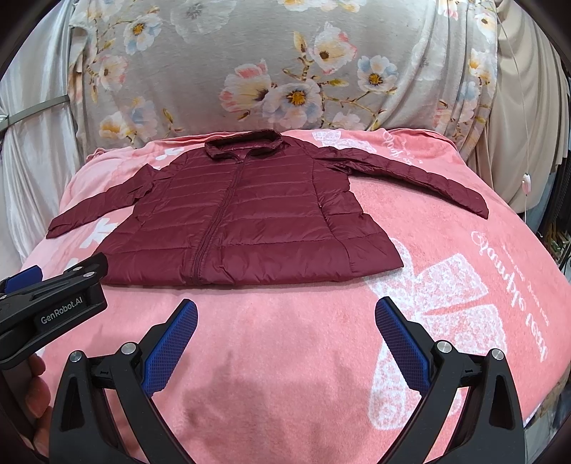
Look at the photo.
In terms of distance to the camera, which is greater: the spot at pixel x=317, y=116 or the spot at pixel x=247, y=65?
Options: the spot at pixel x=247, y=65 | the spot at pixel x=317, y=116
the spot at pixel x=317, y=116
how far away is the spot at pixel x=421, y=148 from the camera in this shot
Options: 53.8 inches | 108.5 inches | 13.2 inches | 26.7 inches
26.7 inches
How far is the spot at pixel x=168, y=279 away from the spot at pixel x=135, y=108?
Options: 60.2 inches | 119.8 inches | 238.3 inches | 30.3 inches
30.3 inches
